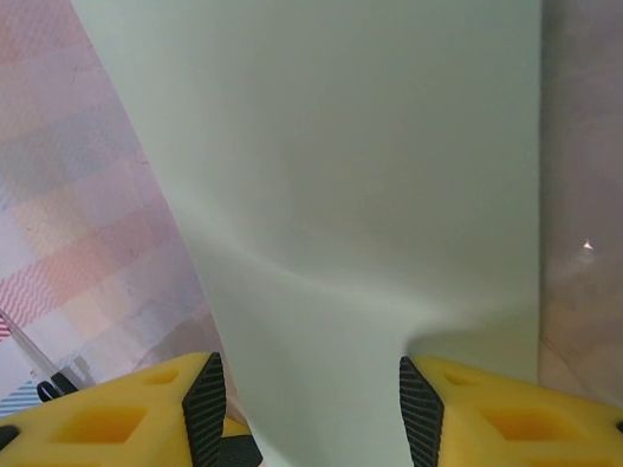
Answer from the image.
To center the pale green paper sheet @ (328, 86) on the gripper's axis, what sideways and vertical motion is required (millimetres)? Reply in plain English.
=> Shift 2 millimeters right and 56 millimeters up.
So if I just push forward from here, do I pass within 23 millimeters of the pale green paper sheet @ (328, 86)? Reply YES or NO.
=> NO
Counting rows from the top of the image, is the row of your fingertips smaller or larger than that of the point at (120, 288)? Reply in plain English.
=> The row number is larger for the fingertips.
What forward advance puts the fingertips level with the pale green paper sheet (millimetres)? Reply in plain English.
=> 6 millimeters ahead.
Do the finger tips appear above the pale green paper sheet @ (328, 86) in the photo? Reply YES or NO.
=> NO.
